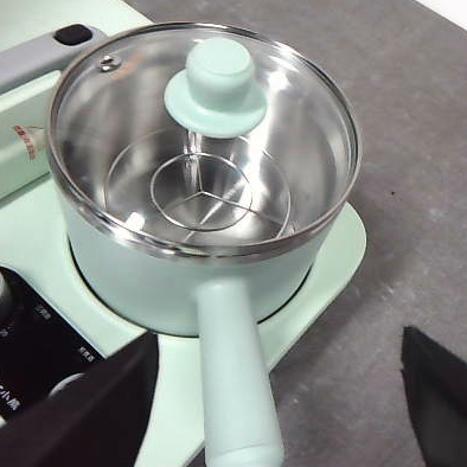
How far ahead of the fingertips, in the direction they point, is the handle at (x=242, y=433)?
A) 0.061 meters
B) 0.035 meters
A) 0.061 meters

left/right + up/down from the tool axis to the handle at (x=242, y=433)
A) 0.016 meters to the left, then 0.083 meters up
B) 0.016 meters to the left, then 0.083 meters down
B) 0.016 meters to the left, then 0.083 meters down

